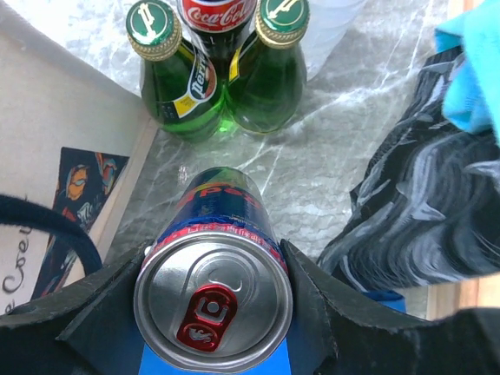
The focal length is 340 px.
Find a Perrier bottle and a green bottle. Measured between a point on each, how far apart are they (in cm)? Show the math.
Perrier bottle: at (182, 95), depth ≈ 23.6 cm
Green bottle: at (267, 78), depth ≈ 22.8 cm
Gap in the image plane ≈ 5.9 cm
Depth gap = 23.6 - 22.8 = 0.8 cm
Total distance = √(gap in the image plane² + depth gap²) = √(5.9² + 0.8²) = 6.0 cm
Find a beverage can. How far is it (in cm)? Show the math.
Position in the image: (213, 294)
Opposite edges: (133, 303), (279, 250)
Span in the image = √((279 - 133)² + (303 - 250)²) = 155 px
True span ≈ 5.1 cm
Distance = focal length · true span / span in the image = 340 · 5.1 / 155 = 11.2 cm
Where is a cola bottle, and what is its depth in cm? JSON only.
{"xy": [219, 22], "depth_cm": 23.3}
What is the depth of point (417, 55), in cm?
35.4
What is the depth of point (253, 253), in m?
0.11
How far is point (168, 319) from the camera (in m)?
0.11
